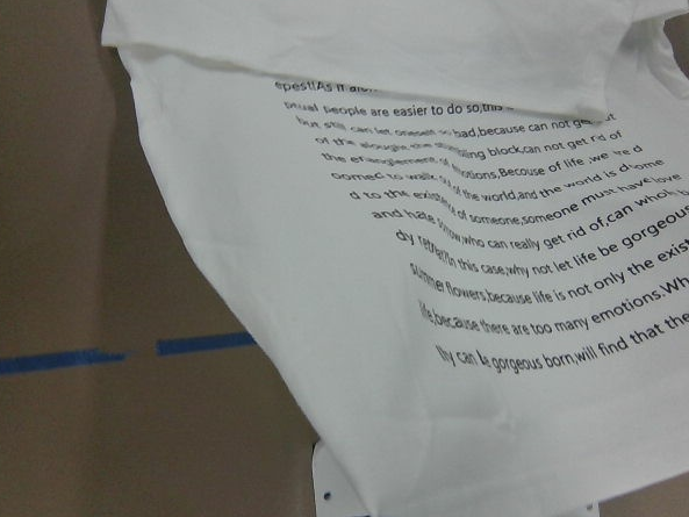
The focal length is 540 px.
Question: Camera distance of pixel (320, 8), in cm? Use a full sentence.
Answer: The camera is separated from pixel (320, 8) by 41.2 centimeters.

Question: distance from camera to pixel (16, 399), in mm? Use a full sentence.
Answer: Pixel (16, 399) has a depth from the camera of 348 millimeters.

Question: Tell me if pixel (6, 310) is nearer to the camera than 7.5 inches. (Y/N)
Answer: N.

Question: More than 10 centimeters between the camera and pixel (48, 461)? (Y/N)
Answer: Y.

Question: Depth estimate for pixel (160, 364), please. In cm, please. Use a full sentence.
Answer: Pixel (160, 364) lies at roughly 37.8 centimeters from the camera.

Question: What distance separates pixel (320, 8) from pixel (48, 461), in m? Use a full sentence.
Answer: The distance of pixel (320, 8) from pixel (48, 461) is about 0.374 meters.

